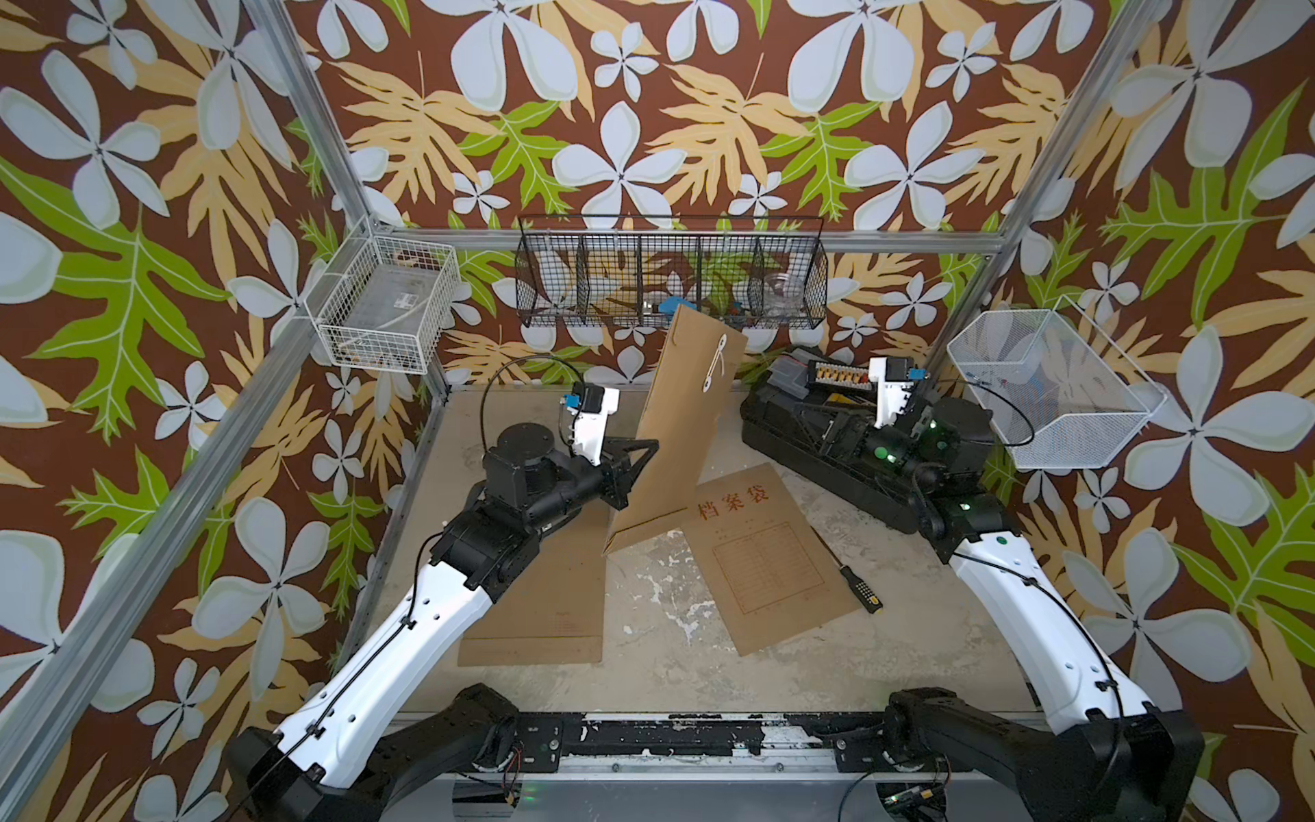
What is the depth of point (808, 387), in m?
0.980
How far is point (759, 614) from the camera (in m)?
0.885
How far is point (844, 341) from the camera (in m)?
1.159
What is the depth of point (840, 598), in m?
0.902
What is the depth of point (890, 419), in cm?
65.0
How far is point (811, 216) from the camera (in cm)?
92.2
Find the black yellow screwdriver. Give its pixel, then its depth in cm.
(872, 603), 86.9 cm
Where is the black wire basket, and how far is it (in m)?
(642, 270), 0.985 m
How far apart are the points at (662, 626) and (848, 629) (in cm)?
32.3
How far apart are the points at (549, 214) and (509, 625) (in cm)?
74.2
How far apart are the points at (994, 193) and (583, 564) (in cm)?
100.7
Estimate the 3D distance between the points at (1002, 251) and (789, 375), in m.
0.455
